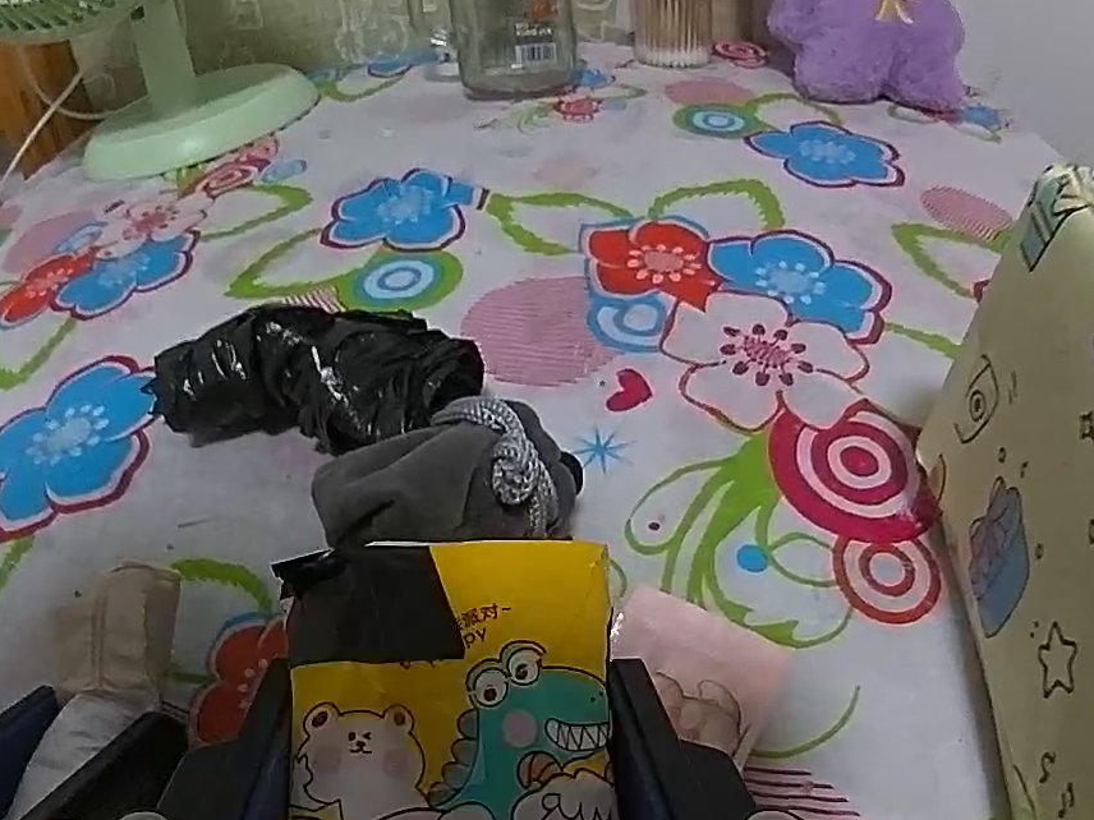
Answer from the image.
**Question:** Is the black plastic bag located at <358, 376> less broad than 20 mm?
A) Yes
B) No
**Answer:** B) No

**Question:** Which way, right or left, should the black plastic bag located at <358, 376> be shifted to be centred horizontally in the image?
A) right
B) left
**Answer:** A) right

